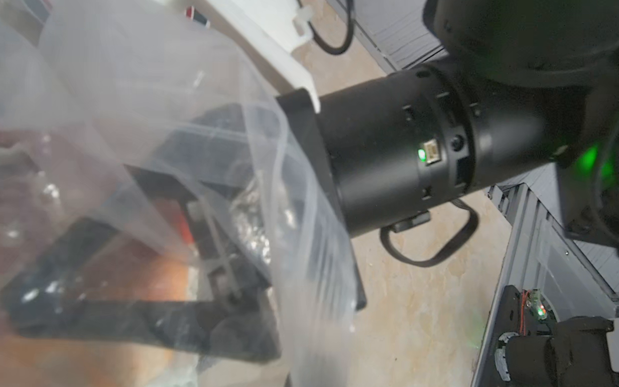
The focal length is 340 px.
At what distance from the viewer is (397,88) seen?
0.124 meters

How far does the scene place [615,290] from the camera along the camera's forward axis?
677mm

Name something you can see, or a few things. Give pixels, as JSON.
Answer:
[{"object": "orange cloth", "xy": [133, 270]}]

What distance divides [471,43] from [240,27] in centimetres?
7.3

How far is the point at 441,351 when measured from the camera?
16.91 inches

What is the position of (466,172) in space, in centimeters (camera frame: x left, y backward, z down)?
(-5.8, -12.6, -0.8)

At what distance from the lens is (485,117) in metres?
0.118

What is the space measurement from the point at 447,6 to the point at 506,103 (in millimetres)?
38

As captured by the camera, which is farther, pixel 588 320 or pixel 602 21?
pixel 588 320

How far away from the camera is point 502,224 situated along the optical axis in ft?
1.879

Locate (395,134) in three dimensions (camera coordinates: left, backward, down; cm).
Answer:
(-3.0, -11.8, -2.0)

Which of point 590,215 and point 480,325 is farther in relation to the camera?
point 480,325

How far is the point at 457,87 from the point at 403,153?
3.0cm

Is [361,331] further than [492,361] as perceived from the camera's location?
No

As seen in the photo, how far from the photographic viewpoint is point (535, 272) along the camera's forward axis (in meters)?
0.572

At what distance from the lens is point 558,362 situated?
39.5 centimetres

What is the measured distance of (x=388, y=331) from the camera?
1.298ft
